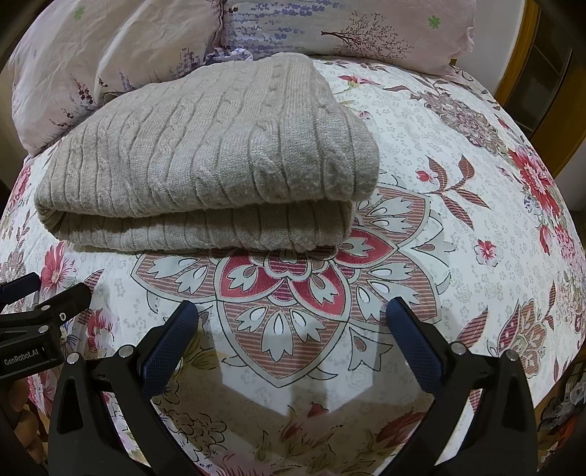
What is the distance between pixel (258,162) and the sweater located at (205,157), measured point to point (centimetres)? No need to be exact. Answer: 2
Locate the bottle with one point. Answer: Not in frame
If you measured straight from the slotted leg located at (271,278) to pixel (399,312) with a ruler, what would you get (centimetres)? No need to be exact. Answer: Not found
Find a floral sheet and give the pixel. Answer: (457,219)
